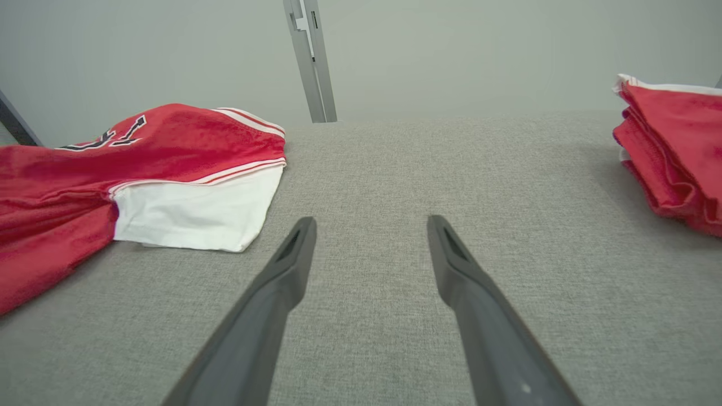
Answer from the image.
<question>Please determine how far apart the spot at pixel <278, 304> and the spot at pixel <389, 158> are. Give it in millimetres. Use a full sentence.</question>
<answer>The estimated distance from the spot at pixel <389, 158> to the spot at pixel <278, 304> is 254 mm.</answer>
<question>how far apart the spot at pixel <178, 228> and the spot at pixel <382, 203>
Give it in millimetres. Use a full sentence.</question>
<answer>The spot at pixel <382, 203> lies at a distance from the spot at pixel <178, 228> of about 180 mm.</answer>
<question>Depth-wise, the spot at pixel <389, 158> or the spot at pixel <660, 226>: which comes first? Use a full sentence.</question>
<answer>In this photo, of the spot at pixel <389, 158> and the spot at pixel <660, 226>, the one closer to the camera is the spot at pixel <660, 226>.</answer>
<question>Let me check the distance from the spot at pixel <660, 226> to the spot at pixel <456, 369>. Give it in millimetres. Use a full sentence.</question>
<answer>The spot at pixel <456, 369> lies at a distance from the spot at pixel <660, 226> of about 195 mm.</answer>
